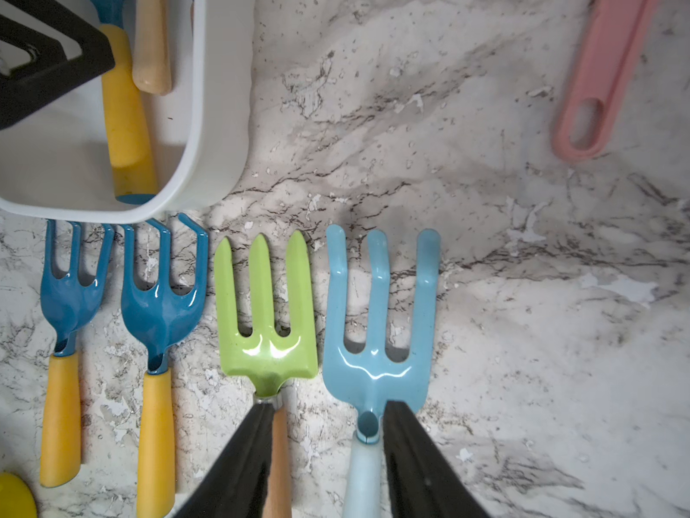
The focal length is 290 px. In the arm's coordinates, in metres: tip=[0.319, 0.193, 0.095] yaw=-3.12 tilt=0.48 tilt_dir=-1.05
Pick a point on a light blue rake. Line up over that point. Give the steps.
Light blue rake: pixel (380, 342)
Where the gripper would land: (357, 335)
Offset right in the image ≈ 0.014 m
Offset up in the image ≈ 0.000 m
Image right, in the arm's axes = (cos(yaw), sin(yaw)) = (cos(-3.12), sin(-3.12)) = (-1.000, -0.022)
Image up, in the arm's axes = (-sin(yaw), cos(yaw)) = (0.022, -1.000)
Move = offset right × image right + offset up × image up = 0.014 × (-1.000, -0.022) + 0.000 × (0.022, -1.000) = (-0.014, 0.000) m
Goal = tip + move = (0.319, 0.193) + (-0.014, 0.000) = (0.305, 0.193) m
Length of the move = √((-0.014)² + 0.000²) = 0.014 m
Lined up before moving (within 0.02 m)? 0.014 < 0.02, so yes
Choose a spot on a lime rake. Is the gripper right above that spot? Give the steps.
Lime rake: pixel (268, 322)
Where the gripper would land: (357, 335)
Offset right in the image ≈ -0.058 m
Offset up in the image ≈ 0.005 m
Image right, in the arm's axes = (cos(yaw), sin(yaw)) = (cos(-3.12), sin(-3.12)) = (-1.000, -0.022)
Image up, in the arm's axes = (-sin(yaw), cos(yaw)) = (0.022, -1.000)
Move = offset right × image right + offset up × image up = -0.058 × (-1.000, -0.022) + 0.005 × (0.022, -1.000) = (0.058, -0.004) m
Goal = tip + move = (0.319, 0.193) + (0.058, -0.004) = (0.377, 0.189) m
Length of the move = √(0.058² + (-0.004)²) = 0.058 m
Lined up (within 0.02 m)? 0.058 ≥ 0.02, so no
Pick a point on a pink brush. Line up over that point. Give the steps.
Pink brush: pixel (596, 89)
Where the gripper would land: (357, 335)
Offset right in the image ≈ 0.116 m
Offset up in the image ≈ 0.125 m
Image right, in the arm's axes = (cos(yaw), sin(yaw)) = (cos(-3.12), sin(-3.12)) = (-1.000, -0.022)
Image up, in the arm's axes = (-sin(yaw), cos(yaw)) = (0.022, -1.000)
Move = offset right × image right + offset up × image up = 0.116 × (-1.000, -0.022) + 0.125 × (0.022, -1.000) = (-0.113, -0.128) m
Goal = tip + move = (0.319, 0.193) + (-0.113, -0.128) = (0.206, 0.065) m
Length of the move = √((-0.113)² + (-0.128)²) = 0.171 m
Lined up before moving (within 0.02 m)? 0.171 ≥ 0.02, so no
